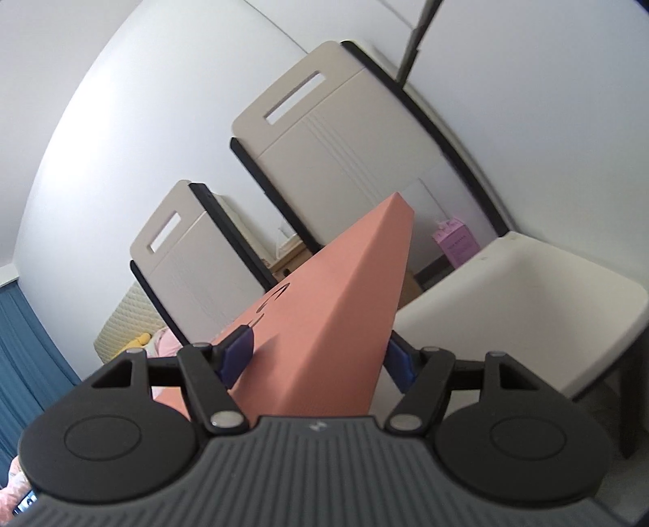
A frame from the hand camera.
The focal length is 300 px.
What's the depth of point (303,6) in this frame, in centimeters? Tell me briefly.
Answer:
61cm, roughly.
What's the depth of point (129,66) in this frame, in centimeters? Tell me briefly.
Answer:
142cm, roughly.
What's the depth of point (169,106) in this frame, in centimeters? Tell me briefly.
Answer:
145cm, roughly.
